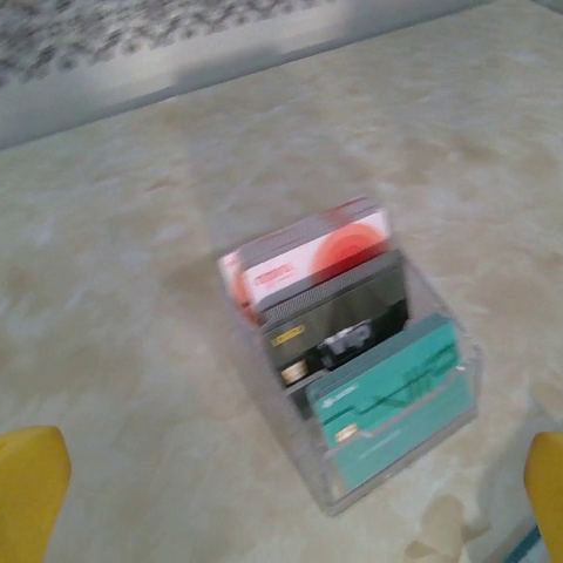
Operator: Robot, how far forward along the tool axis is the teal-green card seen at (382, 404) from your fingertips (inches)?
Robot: Estimated 4.4 in.
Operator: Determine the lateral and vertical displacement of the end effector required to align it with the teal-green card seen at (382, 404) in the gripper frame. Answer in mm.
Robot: It's 43 mm right and 82 mm down in the gripper's frame.
